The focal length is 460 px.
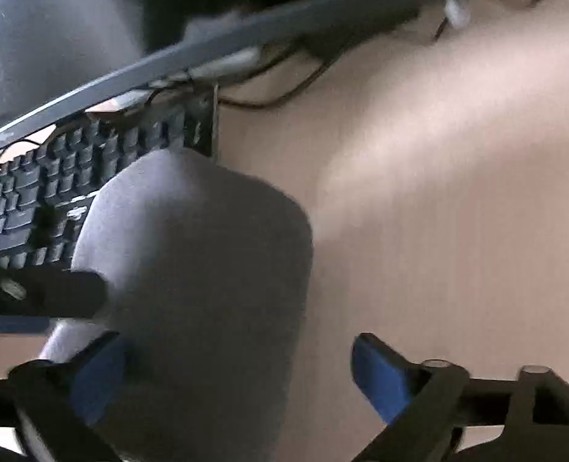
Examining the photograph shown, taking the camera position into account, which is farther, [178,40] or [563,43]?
[563,43]

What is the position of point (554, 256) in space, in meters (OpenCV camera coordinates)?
(0.128, 0.012, 0.189)

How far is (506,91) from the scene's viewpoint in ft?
0.873

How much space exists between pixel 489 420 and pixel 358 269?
14.6 centimetres

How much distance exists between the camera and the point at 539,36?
28.6cm

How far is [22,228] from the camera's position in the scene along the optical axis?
31.4 cm

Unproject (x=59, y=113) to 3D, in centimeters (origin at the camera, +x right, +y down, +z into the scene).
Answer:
(-15.8, -8.5, 29.0)

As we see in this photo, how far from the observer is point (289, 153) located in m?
0.307

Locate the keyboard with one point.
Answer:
(85, 197)

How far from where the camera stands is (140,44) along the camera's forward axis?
0.806 ft

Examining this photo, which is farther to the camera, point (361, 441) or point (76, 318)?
point (361, 441)

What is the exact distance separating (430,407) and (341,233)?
172mm

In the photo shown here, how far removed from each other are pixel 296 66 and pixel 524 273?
0.862ft

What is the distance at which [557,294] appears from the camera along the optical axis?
17.7cm

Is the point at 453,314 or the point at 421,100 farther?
the point at 421,100

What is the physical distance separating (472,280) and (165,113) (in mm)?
227

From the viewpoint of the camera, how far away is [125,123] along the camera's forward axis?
320 millimetres

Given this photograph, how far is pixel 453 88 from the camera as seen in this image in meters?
0.286
